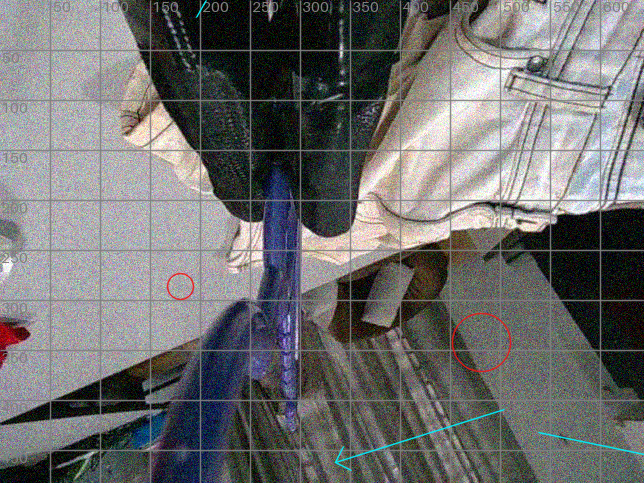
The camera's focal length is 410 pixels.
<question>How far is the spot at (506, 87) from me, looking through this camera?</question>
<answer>Approximately 9.4in.</answer>
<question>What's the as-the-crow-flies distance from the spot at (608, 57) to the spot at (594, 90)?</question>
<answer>Best guess: 0.7in.</answer>
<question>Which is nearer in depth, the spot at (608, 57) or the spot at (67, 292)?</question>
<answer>The spot at (608, 57) is closer.</answer>
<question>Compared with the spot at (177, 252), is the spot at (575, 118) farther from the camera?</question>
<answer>No.</answer>
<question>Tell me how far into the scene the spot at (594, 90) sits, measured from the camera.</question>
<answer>Roughly 9.2in.</answer>
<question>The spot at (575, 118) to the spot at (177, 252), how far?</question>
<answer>Looks like 13.7in.</answer>
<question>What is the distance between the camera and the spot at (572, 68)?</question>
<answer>Its depth is about 9.1in.</answer>
